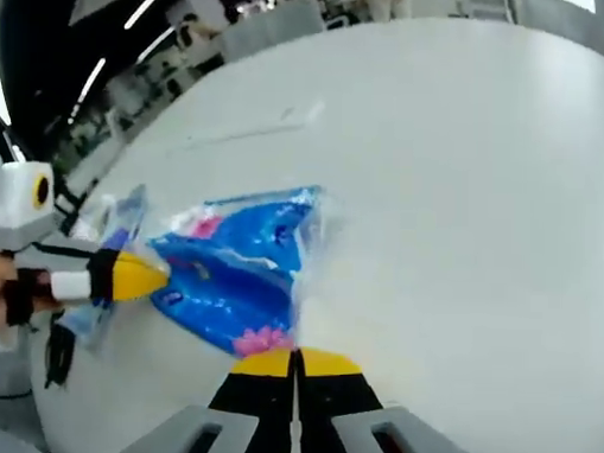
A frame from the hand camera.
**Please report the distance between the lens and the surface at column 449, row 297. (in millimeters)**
107 millimeters

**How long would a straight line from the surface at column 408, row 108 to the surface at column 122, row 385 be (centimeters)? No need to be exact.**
36 centimeters

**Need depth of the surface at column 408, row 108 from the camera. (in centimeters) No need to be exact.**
21 centimeters

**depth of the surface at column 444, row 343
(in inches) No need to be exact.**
4 inches

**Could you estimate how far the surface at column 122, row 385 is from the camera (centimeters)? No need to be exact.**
14 centimeters

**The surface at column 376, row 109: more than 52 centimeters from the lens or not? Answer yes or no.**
No

